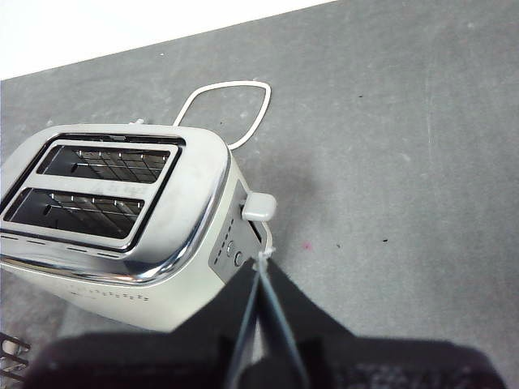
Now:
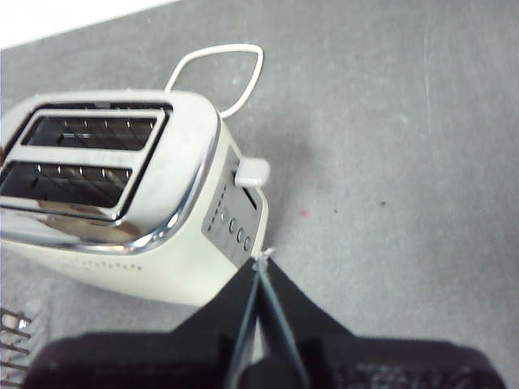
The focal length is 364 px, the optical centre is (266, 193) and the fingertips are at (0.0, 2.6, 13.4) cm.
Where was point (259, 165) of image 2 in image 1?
[266, 199]
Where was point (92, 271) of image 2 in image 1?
[97, 300]
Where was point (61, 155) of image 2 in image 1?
[75, 184]
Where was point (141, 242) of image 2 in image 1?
[149, 274]
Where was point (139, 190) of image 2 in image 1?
[150, 222]
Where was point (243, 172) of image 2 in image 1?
[250, 206]
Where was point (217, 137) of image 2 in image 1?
[227, 172]
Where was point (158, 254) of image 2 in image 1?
[165, 286]
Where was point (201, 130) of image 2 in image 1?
[212, 165]
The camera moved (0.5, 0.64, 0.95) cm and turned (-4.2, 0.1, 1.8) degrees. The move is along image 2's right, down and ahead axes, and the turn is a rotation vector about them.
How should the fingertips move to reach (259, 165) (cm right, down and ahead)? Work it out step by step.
Match in image 1: (266, 199)
Lens distortion: small
Without the rotation = (266, 199) rotated by (4.2, -0.1, -1.8) degrees = (265, 172)
Shift in y = 172 - 165 = 7 px, too small to triangulate
Depth ≈ 31.6 cm
Right of the camera = (x - centre x) · depth / focal length = (259 - 266) · 31.6 / 364 = -0.6 cm
Down from the camera = (y - centre y) · depth / focal length = (165 - 193) · 31.6 / 364 = -2.4 cm
Offset = (right, down, depth) - fingertips = (-0.6, -2.4, 31.6) - (0.0, 2.6, 13.4) = (-0.6, -5.0, 18.2) cm
If I closed now, would that point be between the fingertips? no
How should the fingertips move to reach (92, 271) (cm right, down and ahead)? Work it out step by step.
Match in image 1: (97, 300)
Lens distortion: small
Without the rotation = (97, 300) rotated by (4.2, -0.1, -1.8) degrees = (102, 277)
Shift in x = 102 - 92 = 10 px
Pixels from centre = 102 - 266 = -164 px
Depth = (focal length · move right - pixels from centre · move ahead) / shift = (364 · 0.5 - (-164) · 0.95) / 10 = (182 - (-155.8)) / 10 = 337.8 / 10 = 33.8 cm
Right of the camera ≈ -16.0 cm
Down from the camera ≈ 7.1 cm
Offset = (right, down, depth) - fingertips = (-16.0, 7.1, 33.8) - (0.0, 2.6, 13.4) = (-16.0, 4.5, 20.4) cm
If I closed now, would that point be between the fingertips? no
